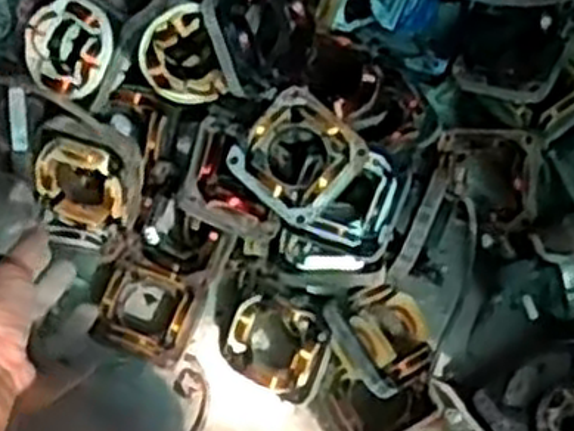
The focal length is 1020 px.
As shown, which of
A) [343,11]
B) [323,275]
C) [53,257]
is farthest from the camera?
[343,11]

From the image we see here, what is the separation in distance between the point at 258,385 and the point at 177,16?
296 mm

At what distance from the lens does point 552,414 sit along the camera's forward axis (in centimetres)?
78.0

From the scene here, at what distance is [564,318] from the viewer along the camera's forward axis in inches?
31.00

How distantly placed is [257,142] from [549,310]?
26.0cm

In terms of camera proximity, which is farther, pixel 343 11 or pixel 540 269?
pixel 343 11

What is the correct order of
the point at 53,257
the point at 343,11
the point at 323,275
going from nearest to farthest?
the point at 53,257, the point at 323,275, the point at 343,11

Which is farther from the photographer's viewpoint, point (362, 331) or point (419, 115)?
point (419, 115)

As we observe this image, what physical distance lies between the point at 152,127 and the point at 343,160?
160 mm

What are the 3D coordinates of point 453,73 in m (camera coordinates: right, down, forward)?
(0.136, -0.116, 0.841)

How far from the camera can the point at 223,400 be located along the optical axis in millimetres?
811

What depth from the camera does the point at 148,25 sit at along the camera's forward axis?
74.3cm

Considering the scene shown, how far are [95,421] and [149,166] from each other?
0.702ft

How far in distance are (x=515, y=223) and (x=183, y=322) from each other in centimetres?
27.8

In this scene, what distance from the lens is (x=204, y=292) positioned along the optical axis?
2.657 ft

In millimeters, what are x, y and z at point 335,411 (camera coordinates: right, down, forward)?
(38, 151, 784)

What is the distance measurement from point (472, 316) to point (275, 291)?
6.73 inches

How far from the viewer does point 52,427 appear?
2.711ft

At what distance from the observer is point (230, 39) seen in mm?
726

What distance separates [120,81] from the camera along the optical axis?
0.796m

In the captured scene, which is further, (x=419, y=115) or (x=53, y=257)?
(x=419, y=115)

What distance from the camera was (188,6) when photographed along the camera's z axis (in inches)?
29.19

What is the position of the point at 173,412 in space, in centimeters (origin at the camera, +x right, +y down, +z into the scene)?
(-9.1, 15.8, 80.5)
